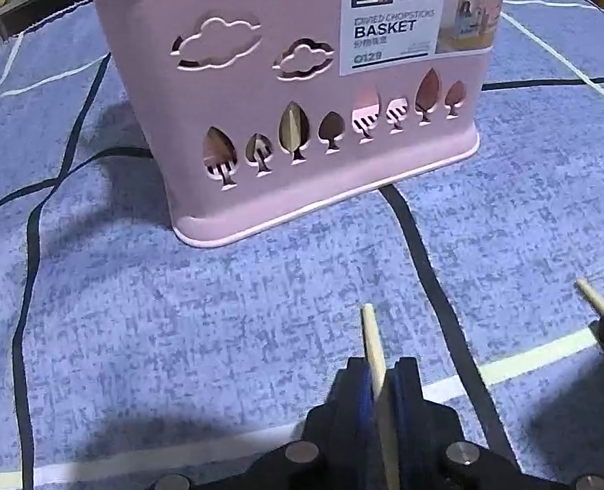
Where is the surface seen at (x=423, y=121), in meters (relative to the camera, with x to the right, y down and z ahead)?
(0.049, -0.052, 0.164)

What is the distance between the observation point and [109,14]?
0.305 feet

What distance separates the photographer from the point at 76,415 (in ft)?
0.409

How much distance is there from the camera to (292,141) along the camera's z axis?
0.148m

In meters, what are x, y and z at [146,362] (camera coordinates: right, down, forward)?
(-0.055, 0.039, 0.135)

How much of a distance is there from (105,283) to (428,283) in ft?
0.407

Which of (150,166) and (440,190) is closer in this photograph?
(440,190)

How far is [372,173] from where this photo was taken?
0.170 m

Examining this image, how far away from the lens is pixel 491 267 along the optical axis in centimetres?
14.3

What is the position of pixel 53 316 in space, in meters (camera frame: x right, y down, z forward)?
(-0.103, 0.027, 0.148)

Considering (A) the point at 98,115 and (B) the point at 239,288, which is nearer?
(B) the point at 239,288

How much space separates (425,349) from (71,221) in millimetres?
163

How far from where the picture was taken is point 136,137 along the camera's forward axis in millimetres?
214

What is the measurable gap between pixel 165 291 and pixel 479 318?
0.370 feet

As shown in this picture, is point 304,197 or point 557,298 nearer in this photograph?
point 557,298

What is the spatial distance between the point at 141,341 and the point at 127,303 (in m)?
0.018

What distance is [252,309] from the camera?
143 mm

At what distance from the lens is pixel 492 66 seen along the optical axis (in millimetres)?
230

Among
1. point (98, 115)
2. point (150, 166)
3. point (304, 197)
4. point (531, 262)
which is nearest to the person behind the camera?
point (531, 262)

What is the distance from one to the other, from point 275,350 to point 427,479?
0.240 ft

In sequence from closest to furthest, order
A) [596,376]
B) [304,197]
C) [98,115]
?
1. [596,376]
2. [304,197]
3. [98,115]

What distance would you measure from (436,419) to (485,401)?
3.9 centimetres

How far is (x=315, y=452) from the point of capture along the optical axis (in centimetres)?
7.8
